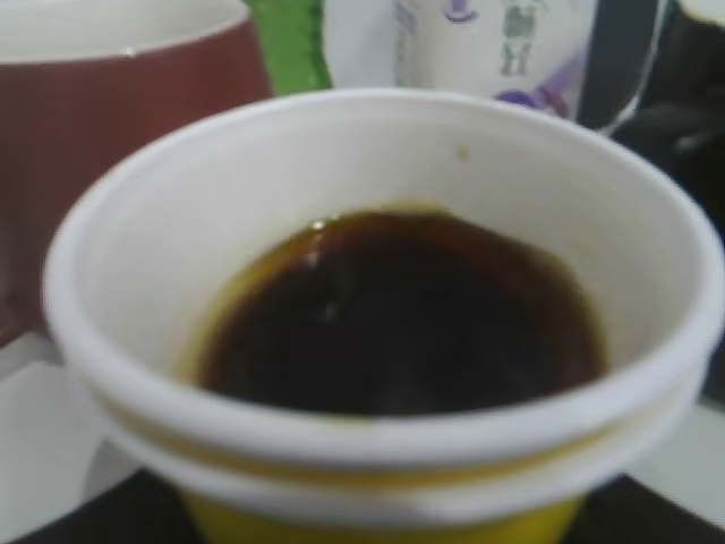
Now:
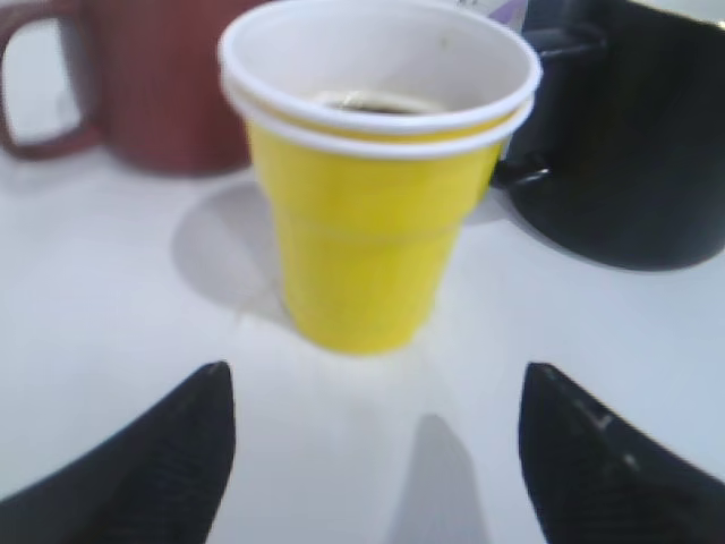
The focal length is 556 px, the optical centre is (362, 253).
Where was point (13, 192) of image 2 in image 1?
out of view
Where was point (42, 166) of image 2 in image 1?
out of view
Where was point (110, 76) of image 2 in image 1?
[25, 239]
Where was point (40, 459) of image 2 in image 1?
out of view
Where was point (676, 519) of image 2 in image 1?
on the gripper
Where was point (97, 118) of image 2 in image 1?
[17, 294]
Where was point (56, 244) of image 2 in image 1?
out of view
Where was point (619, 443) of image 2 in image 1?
on the gripper
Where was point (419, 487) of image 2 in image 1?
out of view
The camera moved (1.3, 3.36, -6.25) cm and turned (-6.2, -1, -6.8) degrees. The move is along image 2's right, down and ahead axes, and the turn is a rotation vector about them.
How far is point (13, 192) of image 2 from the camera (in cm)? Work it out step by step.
Same point in image 1: out of view, so can't triangulate
Depth by eye ≈ 20.8 cm
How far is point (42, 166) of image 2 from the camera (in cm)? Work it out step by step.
Same point in image 1: out of view, so can't triangulate
Depth by eye ≈ 22.1 cm
